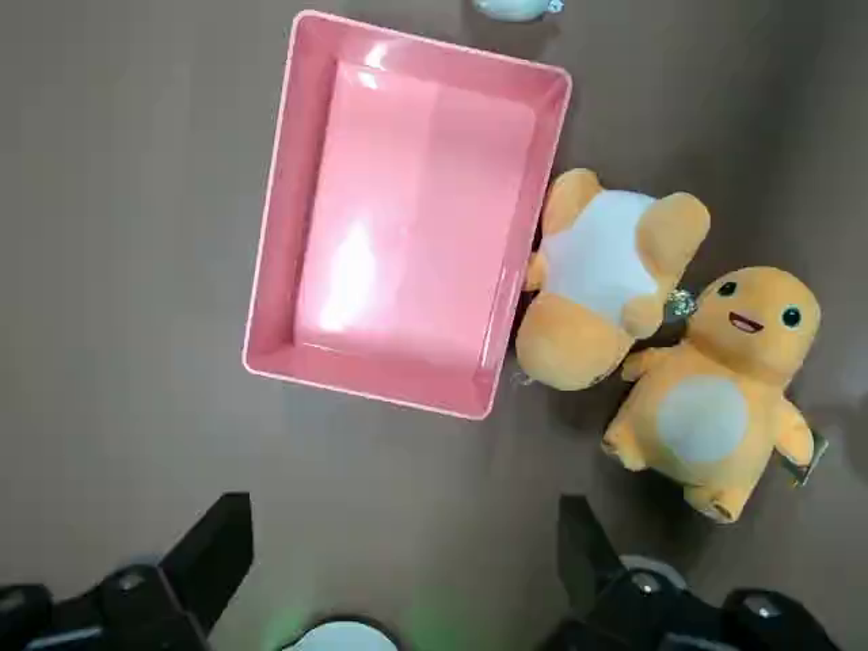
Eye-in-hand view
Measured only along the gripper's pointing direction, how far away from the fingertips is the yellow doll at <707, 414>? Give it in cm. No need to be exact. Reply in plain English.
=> 34 centimeters.
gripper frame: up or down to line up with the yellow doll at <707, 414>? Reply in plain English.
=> It's down in the gripper's frame.
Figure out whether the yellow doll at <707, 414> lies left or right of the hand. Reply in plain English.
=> Pretty sure it's right.
